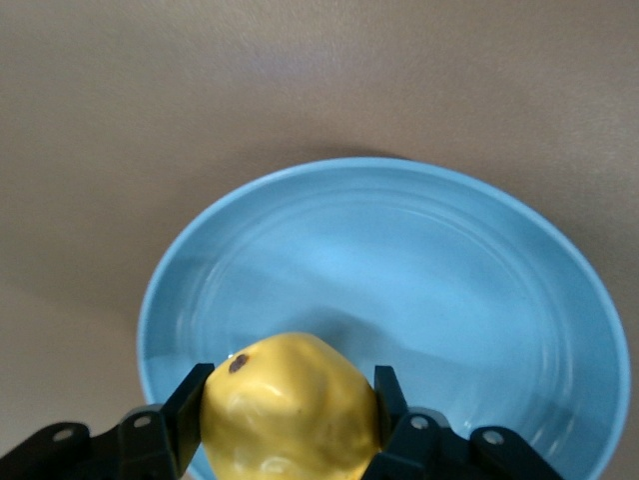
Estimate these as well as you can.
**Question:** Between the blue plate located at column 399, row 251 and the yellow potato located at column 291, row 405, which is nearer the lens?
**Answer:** The yellow potato, I think.

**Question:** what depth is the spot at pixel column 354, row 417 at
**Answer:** Estimated at 135 mm.

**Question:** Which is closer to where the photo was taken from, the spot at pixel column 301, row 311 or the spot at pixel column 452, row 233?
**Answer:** The spot at pixel column 452, row 233 is nearer the lens.

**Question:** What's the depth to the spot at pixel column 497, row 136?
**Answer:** Roughly 147 mm.

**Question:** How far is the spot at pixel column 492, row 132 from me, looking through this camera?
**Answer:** It's 147 mm away.

